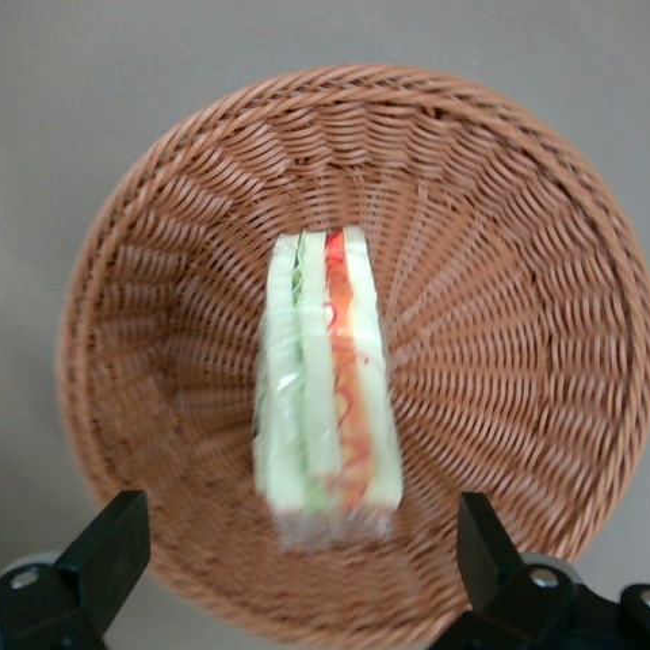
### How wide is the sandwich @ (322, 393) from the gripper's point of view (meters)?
0.056 m, roughly.

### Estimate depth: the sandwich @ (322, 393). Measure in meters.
0.203 m from the camera.

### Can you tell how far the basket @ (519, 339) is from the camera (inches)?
About 11.8 in.

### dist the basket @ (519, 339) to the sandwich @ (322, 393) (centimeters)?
My estimate is 14.6 cm.

